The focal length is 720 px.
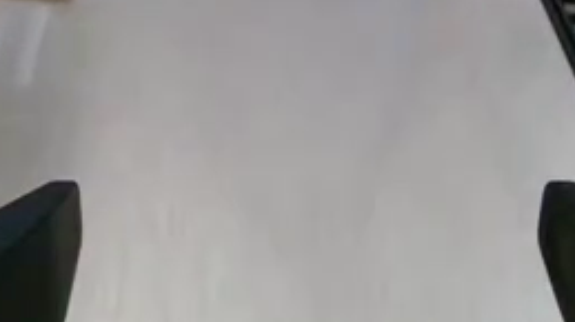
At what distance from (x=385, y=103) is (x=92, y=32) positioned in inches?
9.62

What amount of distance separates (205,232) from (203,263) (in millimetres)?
23

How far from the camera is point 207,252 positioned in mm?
474

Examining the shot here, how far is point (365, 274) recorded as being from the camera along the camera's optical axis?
1.591 feet

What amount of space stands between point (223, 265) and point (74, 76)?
19.3 centimetres

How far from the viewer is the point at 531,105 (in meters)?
0.606

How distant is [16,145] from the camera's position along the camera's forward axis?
0.495m

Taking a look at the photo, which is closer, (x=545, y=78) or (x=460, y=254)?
(x=460, y=254)

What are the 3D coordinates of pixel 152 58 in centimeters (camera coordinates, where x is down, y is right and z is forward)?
(-8.2, -10.9, 56.4)

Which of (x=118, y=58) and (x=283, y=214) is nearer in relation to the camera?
(x=283, y=214)

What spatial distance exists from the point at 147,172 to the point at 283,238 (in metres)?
0.105

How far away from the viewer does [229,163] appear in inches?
20.41

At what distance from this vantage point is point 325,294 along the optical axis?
1.545ft

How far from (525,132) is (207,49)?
263 mm

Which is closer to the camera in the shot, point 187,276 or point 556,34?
point 187,276

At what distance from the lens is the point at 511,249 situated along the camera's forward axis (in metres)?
0.516

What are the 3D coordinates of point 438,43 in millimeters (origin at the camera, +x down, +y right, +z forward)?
(-104, 131, 633)

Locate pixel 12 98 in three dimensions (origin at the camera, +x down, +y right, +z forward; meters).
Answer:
(-0.046, -0.204, 0.518)

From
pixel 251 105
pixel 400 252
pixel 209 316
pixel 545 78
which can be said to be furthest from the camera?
pixel 545 78

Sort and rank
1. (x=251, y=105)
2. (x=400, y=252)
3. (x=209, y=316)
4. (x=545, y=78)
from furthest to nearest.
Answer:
(x=545, y=78) → (x=251, y=105) → (x=400, y=252) → (x=209, y=316)

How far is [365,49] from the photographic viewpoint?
613 mm

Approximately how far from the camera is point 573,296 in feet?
0.331

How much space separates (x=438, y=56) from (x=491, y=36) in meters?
0.065
